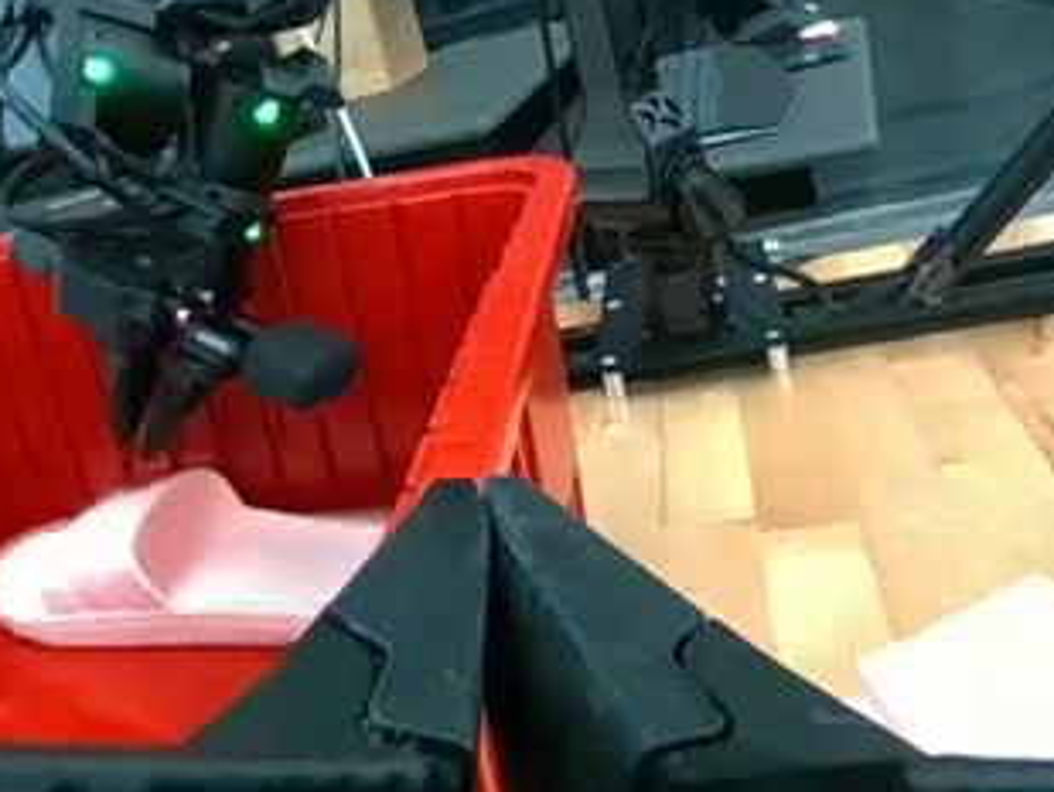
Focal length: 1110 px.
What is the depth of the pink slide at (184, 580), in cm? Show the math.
True size ≈ 9.5 cm
Edge pixels: (182, 472), (186, 643)
Size in pixels = √((186 - 182)² + (643 - 472)²) = 171 px
Distance from the camera = focal length · true size / size in pixels = 1110 · 9.5 / 171 = 61.7 cm
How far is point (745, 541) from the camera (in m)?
0.562
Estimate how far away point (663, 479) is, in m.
0.638
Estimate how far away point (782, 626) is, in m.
0.493
